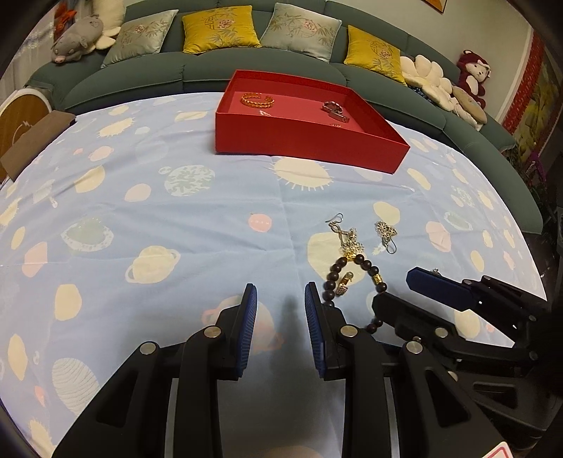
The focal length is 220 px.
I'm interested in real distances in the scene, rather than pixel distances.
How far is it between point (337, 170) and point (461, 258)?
0.630 feet

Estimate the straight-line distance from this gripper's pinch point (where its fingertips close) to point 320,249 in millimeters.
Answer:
58

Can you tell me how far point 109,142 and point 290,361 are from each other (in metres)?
0.346

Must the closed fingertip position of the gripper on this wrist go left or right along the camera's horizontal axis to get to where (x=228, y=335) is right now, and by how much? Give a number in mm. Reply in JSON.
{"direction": "left", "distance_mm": 22}

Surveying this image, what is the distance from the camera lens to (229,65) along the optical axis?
662mm

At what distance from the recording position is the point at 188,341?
7.1 centimetres

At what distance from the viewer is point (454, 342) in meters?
0.064

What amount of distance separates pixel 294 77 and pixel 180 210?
1.159ft

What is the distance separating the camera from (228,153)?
0.753 feet

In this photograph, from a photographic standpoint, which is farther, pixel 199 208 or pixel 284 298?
pixel 199 208

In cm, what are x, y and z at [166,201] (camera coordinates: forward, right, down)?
(17.5, -10.5, -3.2)

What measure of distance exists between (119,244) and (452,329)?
22.7 centimetres

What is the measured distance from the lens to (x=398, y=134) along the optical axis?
0.822 ft

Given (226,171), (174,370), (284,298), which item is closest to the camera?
(174,370)

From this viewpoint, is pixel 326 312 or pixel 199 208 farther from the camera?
pixel 199 208

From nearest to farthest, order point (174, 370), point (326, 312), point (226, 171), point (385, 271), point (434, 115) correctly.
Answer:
point (174, 370) < point (326, 312) < point (385, 271) < point (226, 171) < point (434, 115)

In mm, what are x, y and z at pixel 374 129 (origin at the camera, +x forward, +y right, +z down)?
(306, 151, -177)

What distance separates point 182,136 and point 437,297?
317 millimetres

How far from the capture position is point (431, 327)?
3.27 inches

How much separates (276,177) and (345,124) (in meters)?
0.220

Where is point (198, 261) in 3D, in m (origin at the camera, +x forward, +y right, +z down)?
(0.150, -0.061, 0.018)

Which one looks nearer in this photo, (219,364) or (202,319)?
(219,364)

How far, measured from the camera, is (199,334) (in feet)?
0.249

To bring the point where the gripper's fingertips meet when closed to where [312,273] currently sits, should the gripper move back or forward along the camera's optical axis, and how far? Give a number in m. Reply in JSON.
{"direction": "forward", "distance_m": 0.030}

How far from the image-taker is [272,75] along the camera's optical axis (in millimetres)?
337

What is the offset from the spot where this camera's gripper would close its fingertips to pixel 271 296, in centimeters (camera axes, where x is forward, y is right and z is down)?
(1.4, -0.7, 0.5)

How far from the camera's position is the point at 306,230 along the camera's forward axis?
7.18 inches
